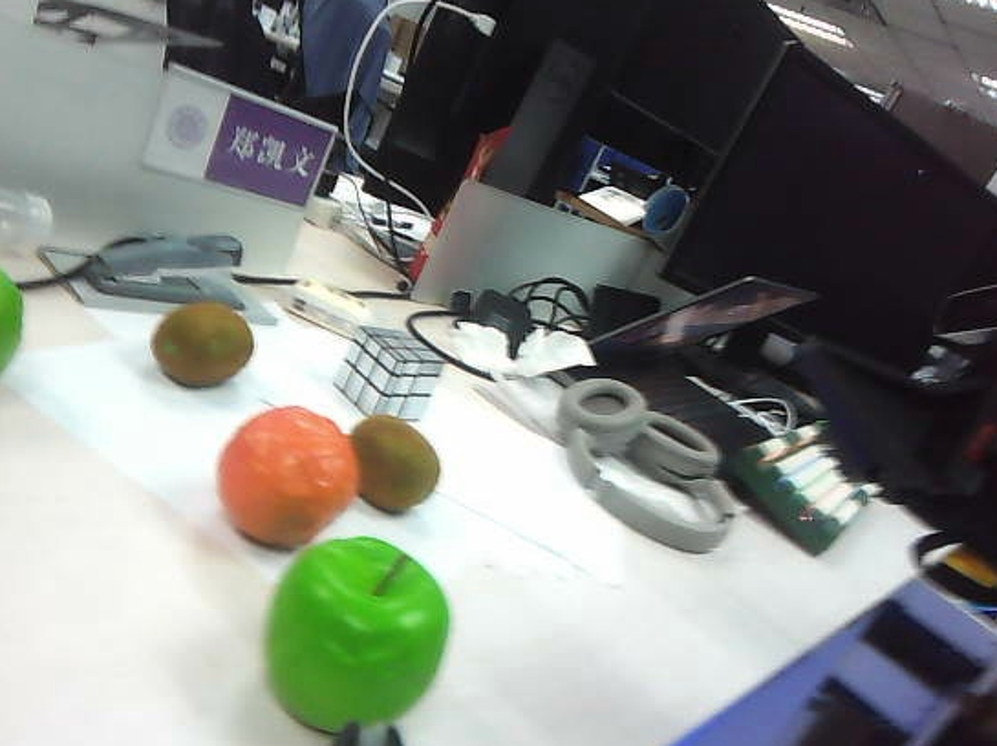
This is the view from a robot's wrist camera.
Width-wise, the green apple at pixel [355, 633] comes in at 7 cm.
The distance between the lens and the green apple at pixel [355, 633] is 33 cm.
